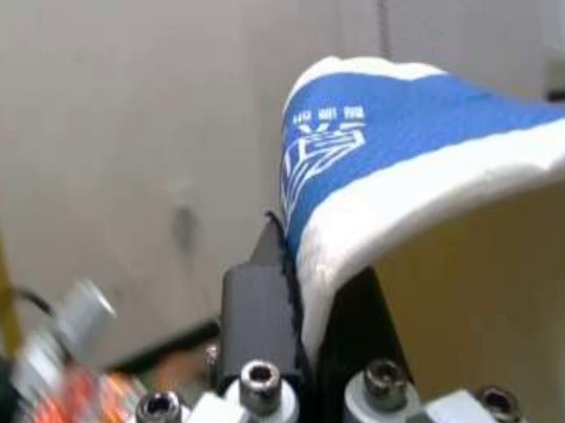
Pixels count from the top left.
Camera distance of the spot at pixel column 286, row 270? around 12.4 centimeters
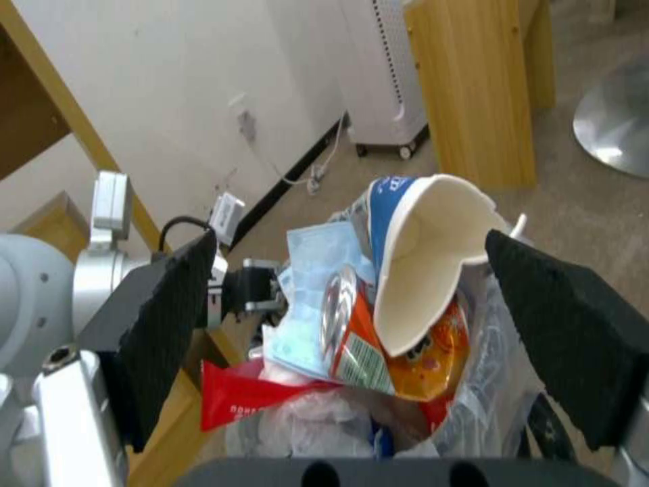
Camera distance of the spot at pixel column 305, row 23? around 149.2 centimeters
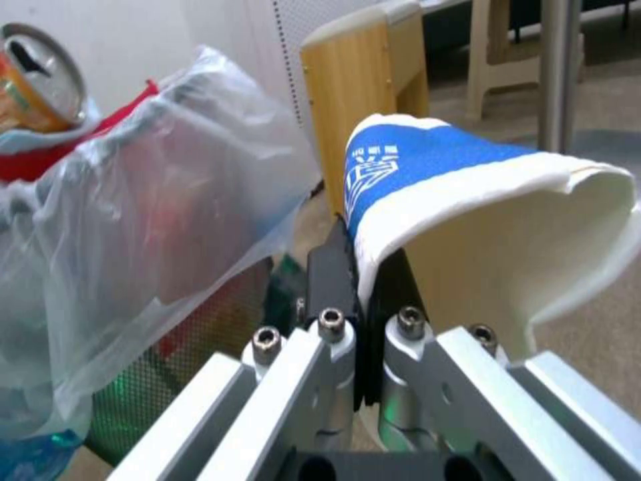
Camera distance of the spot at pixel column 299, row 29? around 111.1 centimeters
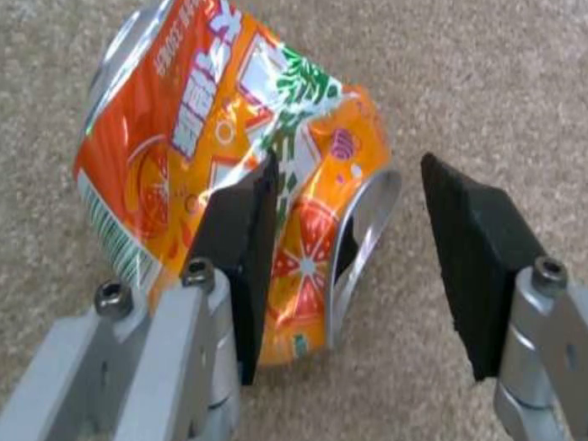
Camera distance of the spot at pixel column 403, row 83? around 18.6 centimeters
